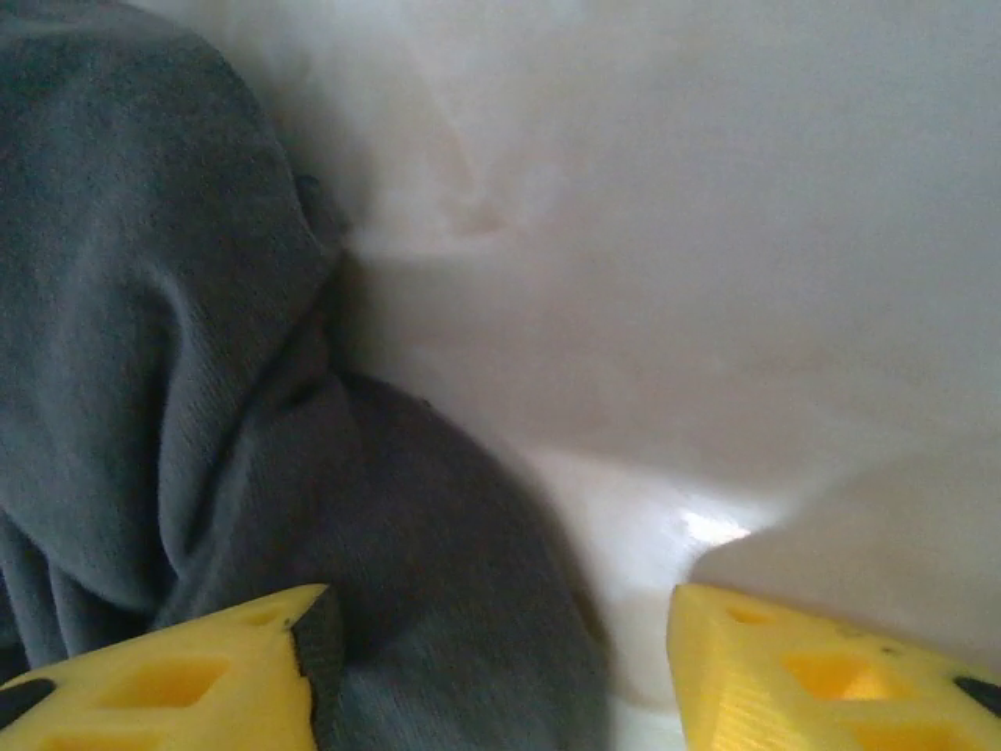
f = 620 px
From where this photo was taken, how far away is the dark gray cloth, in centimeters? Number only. 9.1
